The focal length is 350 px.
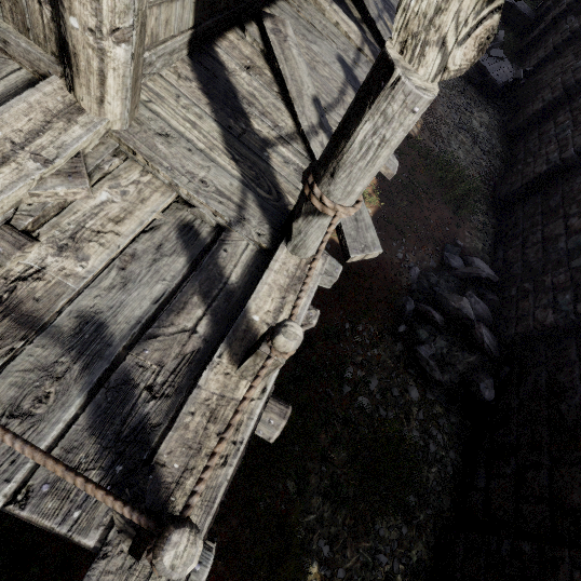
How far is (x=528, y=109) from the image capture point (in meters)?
12.6

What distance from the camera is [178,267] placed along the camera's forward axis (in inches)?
111

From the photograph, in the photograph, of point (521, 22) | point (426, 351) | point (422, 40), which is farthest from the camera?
point (521, 22)

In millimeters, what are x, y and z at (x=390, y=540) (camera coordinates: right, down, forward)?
(1399, 3503, 5002)

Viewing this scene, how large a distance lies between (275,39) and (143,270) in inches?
138

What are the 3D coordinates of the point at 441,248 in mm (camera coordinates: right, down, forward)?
(3623, -1019, 8360)

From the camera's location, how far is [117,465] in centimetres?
208

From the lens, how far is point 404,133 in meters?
2.18

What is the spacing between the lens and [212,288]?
2.82 m

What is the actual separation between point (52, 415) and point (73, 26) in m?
2.41

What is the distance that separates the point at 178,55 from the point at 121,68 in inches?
54.2

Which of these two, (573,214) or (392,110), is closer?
(392,110)

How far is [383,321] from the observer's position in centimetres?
658

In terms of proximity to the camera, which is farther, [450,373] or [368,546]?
[450,373]

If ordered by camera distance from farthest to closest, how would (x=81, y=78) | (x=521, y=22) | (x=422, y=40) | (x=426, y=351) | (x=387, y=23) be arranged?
(x=521, y=22) > (x=387, y=23) > (x=426, y=351) > (x=81, y=78) > (x=422, y=40)

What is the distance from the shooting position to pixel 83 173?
249 centimetres

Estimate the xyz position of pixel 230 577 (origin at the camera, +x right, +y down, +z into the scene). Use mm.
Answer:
(-676, 3206, 3973)

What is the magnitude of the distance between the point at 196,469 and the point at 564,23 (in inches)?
949

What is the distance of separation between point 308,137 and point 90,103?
232 centimetres

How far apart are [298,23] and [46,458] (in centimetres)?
606

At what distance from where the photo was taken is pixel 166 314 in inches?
101

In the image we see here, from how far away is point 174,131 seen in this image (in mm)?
3092

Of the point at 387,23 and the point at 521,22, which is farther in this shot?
the point at 521,22
